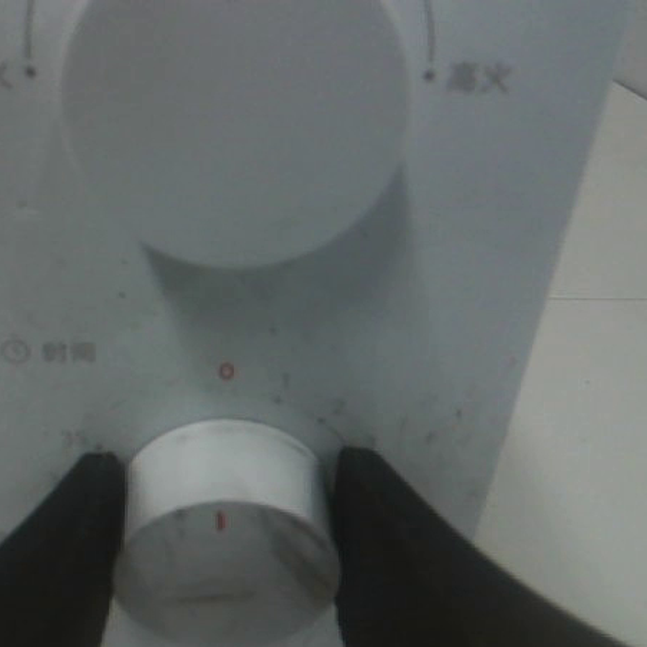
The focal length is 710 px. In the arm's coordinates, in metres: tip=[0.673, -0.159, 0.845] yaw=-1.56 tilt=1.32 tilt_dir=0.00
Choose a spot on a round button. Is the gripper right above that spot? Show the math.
Round button: at (237, 125)
Spot straight below the gripper: (223, 502)
Error right in the picture ≈ -0.002 m
Error up in the picture ≈ -0.008 m (measured in the arm's xy plane; from this camera angle, the point appears above the landing spot)
Picture right, in the arm's axes = (cos(yaw), sin(yaw)) = (cos(-1.56), sin(-1.56)) = (0.011, -1.000)
Picture up, in the arm's axes = (-sin(yaw), cos(yaw)) = (1.000, 0.011)
Move = error right · picture right + error up · picture up = -0.002 · (0.011, -1.000) + (-0.008) · (1.000, 0.011) = (-0.008, 0.002) m
New position = tip + move = (0.673, -0.159) + (-0.008, 0.002) = (0.665, -0.157) m
Length of the move = √((-0.008)² + 0.002²) = 0.008 m
Lined up (within 0.02 m)? 0.008 < 0.02, so yes
